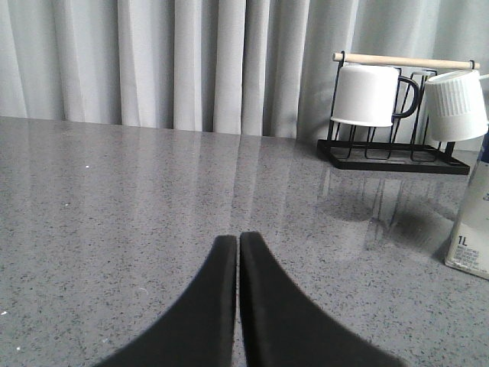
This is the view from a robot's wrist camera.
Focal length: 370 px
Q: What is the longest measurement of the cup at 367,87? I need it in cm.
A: 13.1 cm
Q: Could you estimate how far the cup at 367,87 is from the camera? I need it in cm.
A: 56.6 cm
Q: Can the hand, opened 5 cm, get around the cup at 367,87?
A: No
